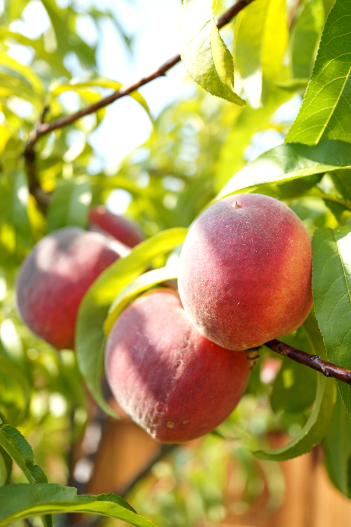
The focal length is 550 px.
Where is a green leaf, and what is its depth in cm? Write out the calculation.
Location: (104, 302)
Endpoints: (80, 370), (168, 229)
Span in pixels = √((168 - 80)² + (370 - 229)²) = 166 px
Real span ≈ 9.1 cm
Depth = focal length · real span / span in pixels = 550 · 9.1 / 166 = 30.2 cm
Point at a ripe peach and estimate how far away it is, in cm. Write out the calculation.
Location: (246, 271)
Endpoints: (237, 349), (255, 194)
Span in pixels = √((255 - 237)² + (349 - 194)²) = 156 px
Real span ≈ 6.2 cm
Depth = focal length · real span / span in pixels = 550 · 6.2 / 156 = 21.9 cm
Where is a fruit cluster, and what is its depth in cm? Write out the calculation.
Location: (188, 325)
Endpoints: (33, 331), (311, 280)
Span in pixels = √((311 - 33)² + (331 - 280)²) = 283 px
Real span ≈ 12.8 cm
Depth = focal length · real span / span in pixels = 550 · 12.8 / 283 = 24.9 cm
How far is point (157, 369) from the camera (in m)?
0.252
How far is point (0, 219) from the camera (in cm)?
37.5
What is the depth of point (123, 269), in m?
0.296
